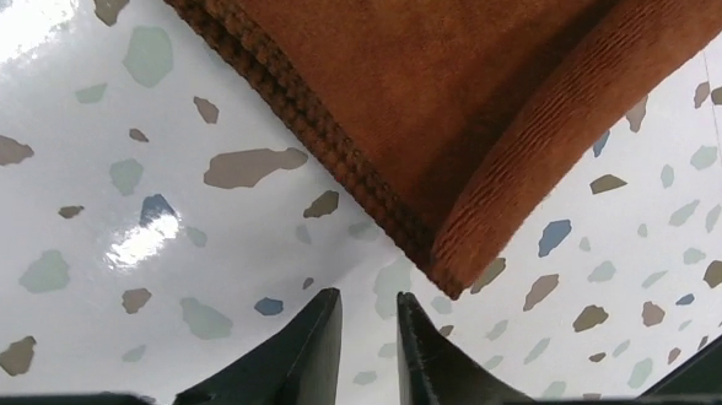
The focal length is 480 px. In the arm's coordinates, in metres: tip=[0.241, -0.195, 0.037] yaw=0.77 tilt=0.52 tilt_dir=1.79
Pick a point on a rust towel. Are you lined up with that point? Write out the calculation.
Rust towel: pixel (447, 61)
Going straight down, the gripper lands at: (348, 259)
Offset right in the picture ≈ 0.031 m
Offset up in the picture ≈ 0.068 m
Picture right, in the arm's axes = (cos(yaw), sin(yaw)) = (cos(0.77), sin(0.77)) = (0.718, 0.696)
Picture up, in the arm's axes = (-sin(yaw), cos(yaw)) = (-0.696, 0.718)
Move = offset right * picture right + offset up * picture up = 0.031 * (0.718, 0.696) + 0.068 * (-0.696, 0.718) = (-0.025, 0.070) m
Goal = tip + move = (0.241, -0.195) + (-0.025, 0.070) = (0.216, -0.125) m
Distance to move = sqrt((-0.025)^2 + 0.070^2) = 0.074 m
Lined up (within 0.02 m)? 0.074 >= 0.02, so no
